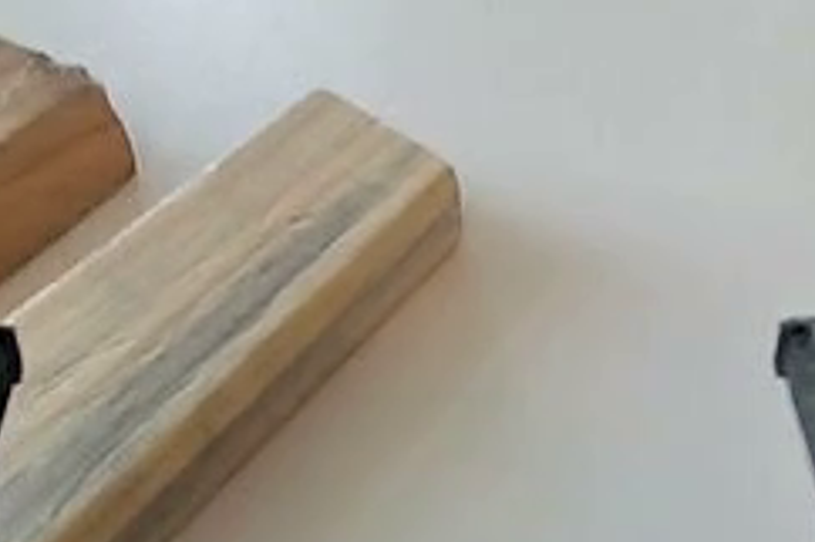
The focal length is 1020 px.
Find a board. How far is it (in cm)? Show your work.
Position in the image: (190, 338)
Edges: (14, 304), (211, 497)
Apparent size = √((211 - 14)² + (497 - 304)²) = 276 px
Physical size ≈ 4.2 cm
Depth = focal length × physical size / apparent size = 1020 × 4.2 / 276 = 15.5 cm
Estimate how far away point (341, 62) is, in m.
0.222
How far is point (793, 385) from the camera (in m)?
0.097
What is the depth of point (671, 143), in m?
0.197
